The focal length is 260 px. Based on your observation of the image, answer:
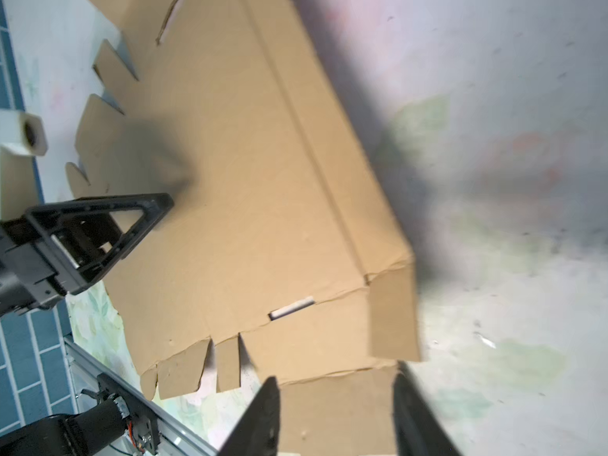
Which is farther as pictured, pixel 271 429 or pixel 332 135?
pixel 332 135

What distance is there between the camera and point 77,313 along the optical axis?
1.931ft

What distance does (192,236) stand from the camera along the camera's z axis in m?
0.297

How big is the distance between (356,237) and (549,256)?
4.17 inches

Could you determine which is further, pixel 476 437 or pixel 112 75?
pixel 112 75

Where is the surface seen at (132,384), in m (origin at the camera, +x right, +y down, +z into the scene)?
(-0.288, 0.248, 0.471)

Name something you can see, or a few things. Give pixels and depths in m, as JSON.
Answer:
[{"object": "table", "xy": [559, 176], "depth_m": 0.115}]

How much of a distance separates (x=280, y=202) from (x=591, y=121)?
185 mm

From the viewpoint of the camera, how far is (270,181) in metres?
0.219

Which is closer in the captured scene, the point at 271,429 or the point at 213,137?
the point at 271,429

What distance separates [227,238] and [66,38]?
39.0cm

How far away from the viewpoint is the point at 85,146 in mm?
431

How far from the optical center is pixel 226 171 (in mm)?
250

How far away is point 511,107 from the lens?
0.123 m

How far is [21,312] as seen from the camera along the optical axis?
0.245m

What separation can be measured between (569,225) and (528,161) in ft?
0.114

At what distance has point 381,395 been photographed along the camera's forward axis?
184 millimetres

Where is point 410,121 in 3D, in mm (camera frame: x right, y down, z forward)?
(64, -59, 152)
